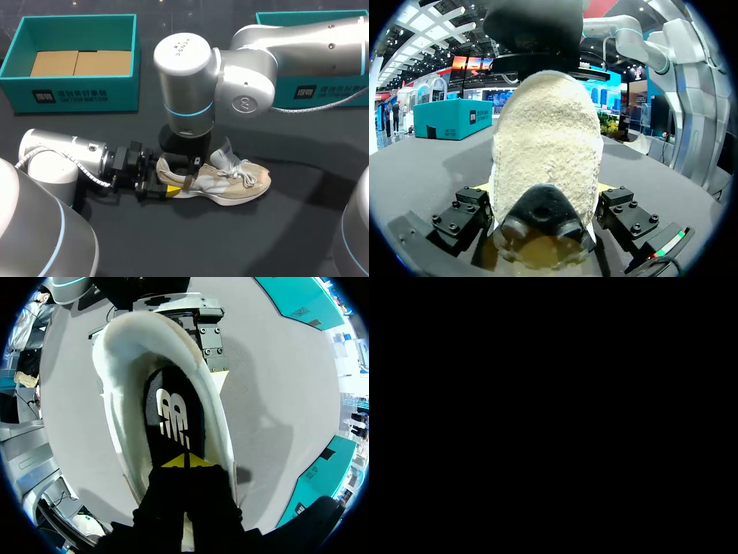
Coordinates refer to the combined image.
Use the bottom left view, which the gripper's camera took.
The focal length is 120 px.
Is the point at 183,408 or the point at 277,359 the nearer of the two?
the point at 183,408

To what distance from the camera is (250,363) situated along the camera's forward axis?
0.15 meters

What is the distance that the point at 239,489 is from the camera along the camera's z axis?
0.570 ft

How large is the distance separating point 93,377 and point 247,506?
1.269 feet

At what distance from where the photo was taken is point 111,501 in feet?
0.56

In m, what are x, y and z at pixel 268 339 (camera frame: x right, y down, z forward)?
(0.140, -0.120, 0.145)

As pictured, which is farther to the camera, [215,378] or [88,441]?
[88,441]

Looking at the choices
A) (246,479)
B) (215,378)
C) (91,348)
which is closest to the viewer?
(215,378)

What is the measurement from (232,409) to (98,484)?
28.3 cm

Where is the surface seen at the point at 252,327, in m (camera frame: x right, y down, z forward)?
(0.108, -0.133, 0.143)

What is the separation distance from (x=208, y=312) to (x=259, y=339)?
12.4 cm

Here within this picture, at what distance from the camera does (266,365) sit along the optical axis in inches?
5.92

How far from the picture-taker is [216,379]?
10.4 cm

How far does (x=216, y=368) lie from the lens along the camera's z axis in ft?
0.33

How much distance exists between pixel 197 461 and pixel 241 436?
0.322 ft

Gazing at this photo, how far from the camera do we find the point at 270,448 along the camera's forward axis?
0.17 m

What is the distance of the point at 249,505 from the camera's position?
0.599 ft
